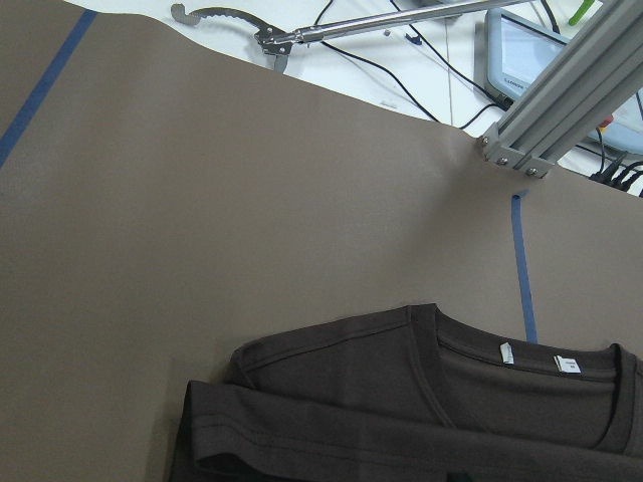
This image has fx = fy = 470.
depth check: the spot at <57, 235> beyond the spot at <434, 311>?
No.
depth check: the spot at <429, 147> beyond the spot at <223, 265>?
Yes.
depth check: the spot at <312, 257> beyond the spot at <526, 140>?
No.
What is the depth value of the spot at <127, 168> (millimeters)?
326 mm.
